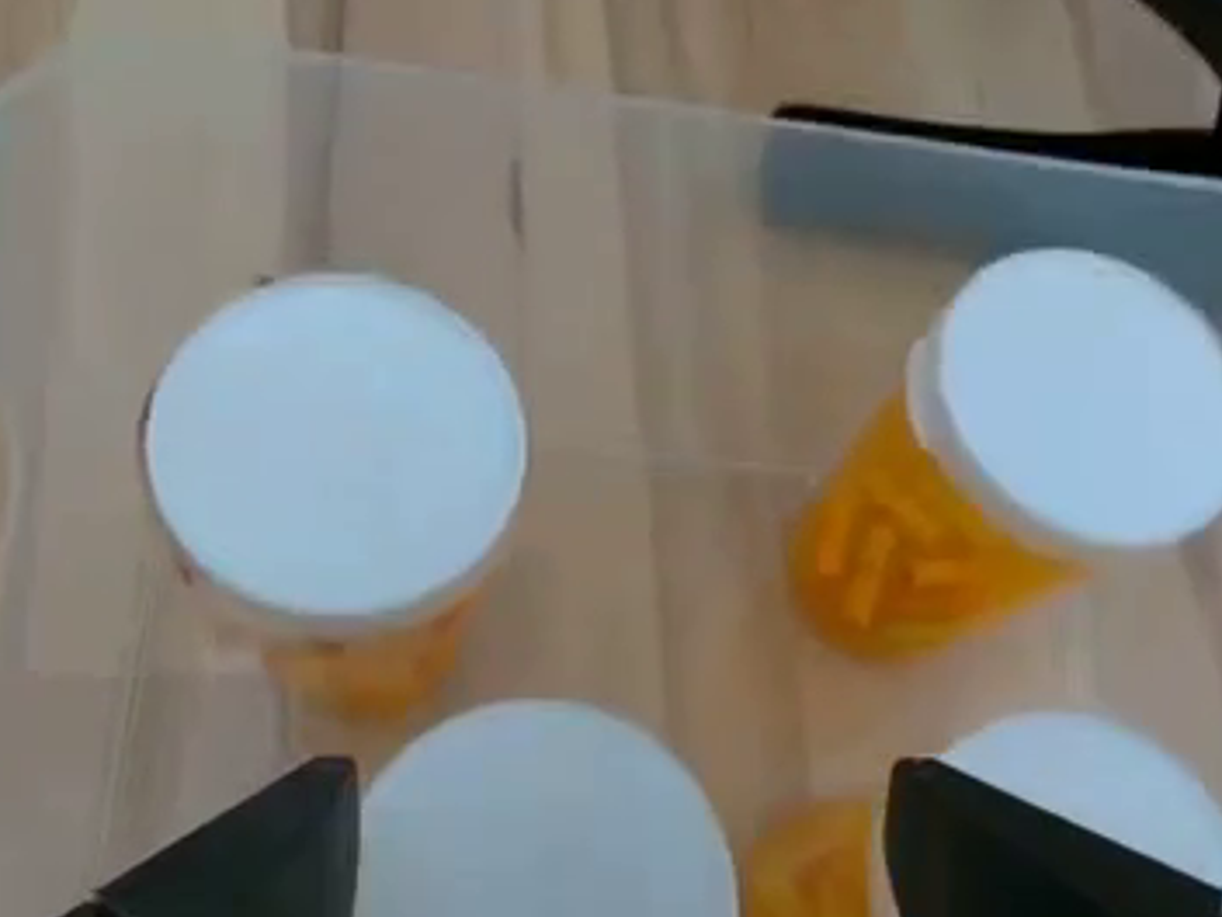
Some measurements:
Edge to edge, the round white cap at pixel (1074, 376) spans 45 mm.
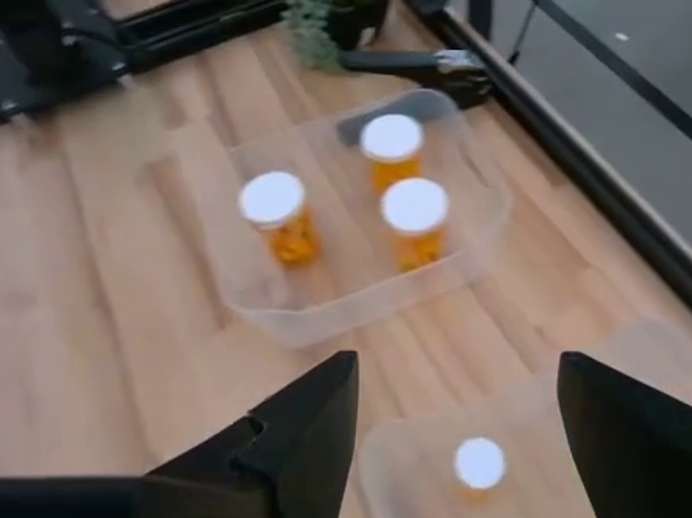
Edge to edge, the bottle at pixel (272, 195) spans 40 mm.
